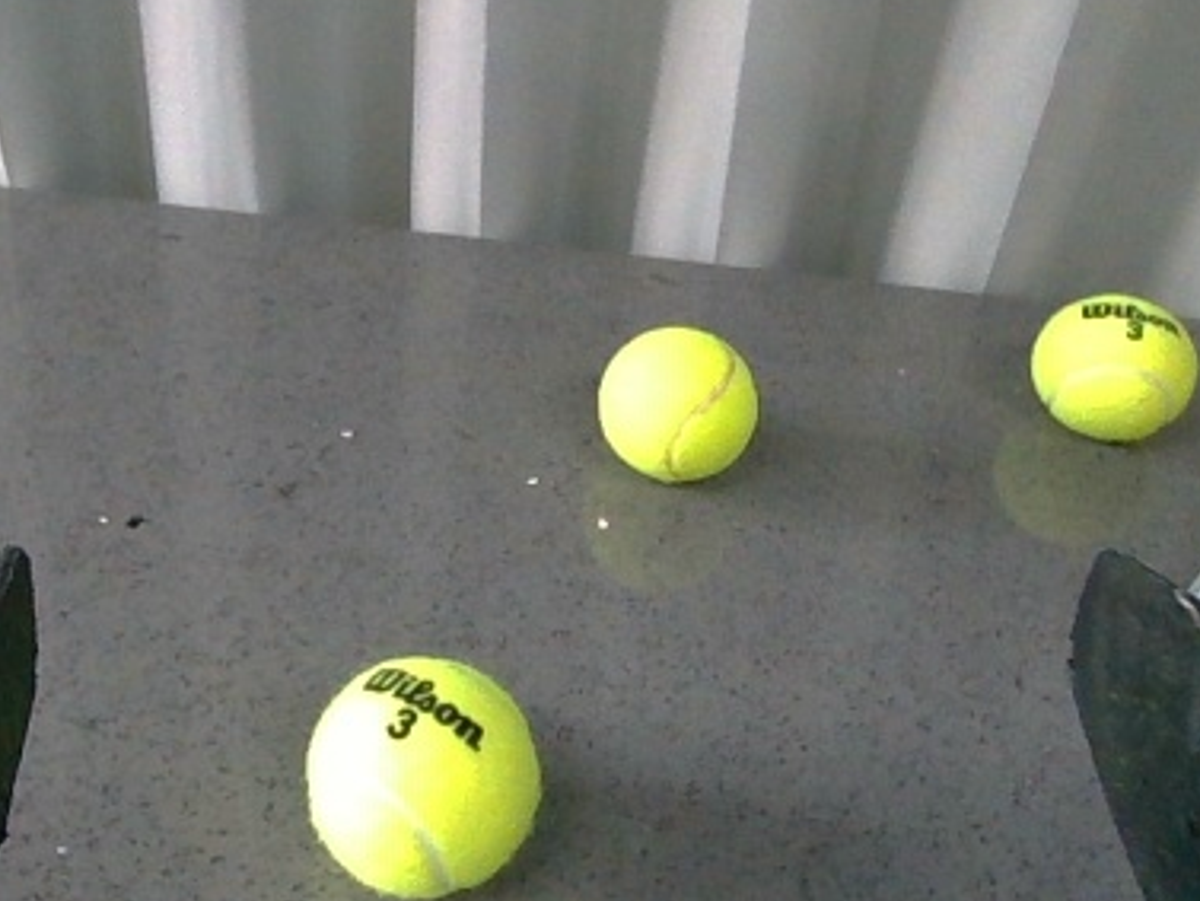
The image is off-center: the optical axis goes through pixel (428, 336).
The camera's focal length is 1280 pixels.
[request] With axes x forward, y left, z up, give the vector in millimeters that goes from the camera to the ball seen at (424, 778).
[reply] (349, 1, -121)
